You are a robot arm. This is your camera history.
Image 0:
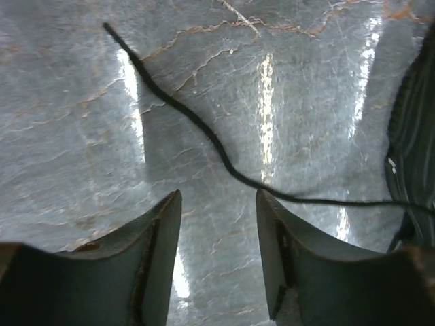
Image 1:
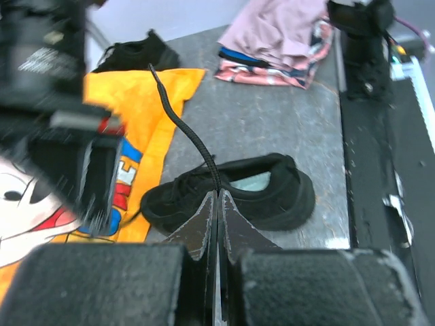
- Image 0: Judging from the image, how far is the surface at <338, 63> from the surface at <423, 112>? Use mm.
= 55
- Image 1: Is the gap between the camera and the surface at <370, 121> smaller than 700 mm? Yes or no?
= Yes
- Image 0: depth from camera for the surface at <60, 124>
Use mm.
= 143
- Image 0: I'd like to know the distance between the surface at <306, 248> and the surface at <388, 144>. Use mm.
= 142
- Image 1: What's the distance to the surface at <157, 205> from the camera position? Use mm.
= 420
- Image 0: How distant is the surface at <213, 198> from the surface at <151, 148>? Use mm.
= 53
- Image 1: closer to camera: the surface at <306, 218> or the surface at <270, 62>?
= surface at <306, 218>
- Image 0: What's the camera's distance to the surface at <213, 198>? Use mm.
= 179
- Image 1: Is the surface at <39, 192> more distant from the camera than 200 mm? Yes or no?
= Yes
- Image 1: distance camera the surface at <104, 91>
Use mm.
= 537
